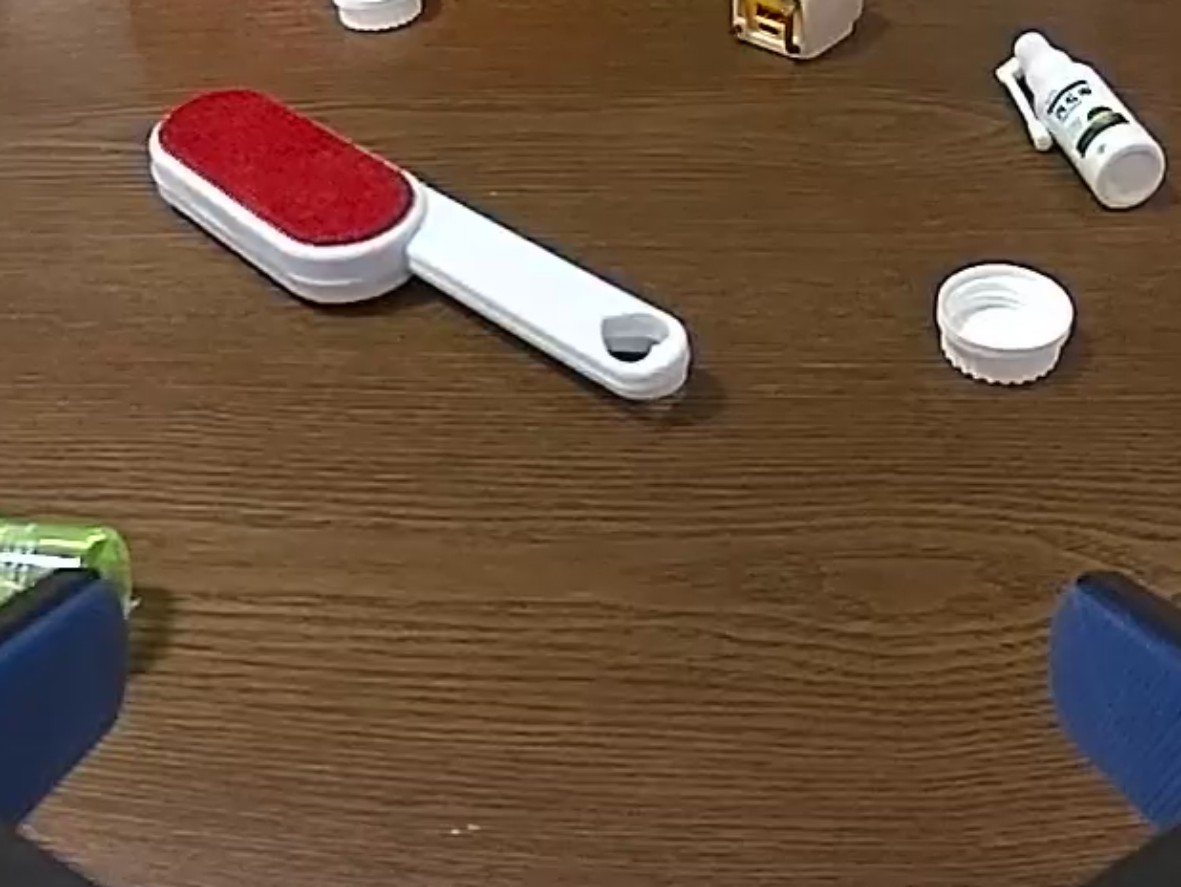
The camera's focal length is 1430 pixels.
[request] Sorting detections by x ascending, would the small white spray bottle at (1061, 96) come after or before an object sitting exactly at the image centre?
[reply] after
[request] Looking from the bottom of the picture upward, is the white cap at (1008, 320) seen earlier than the small white spray bottle at (1061, 96)?
[reply] yes
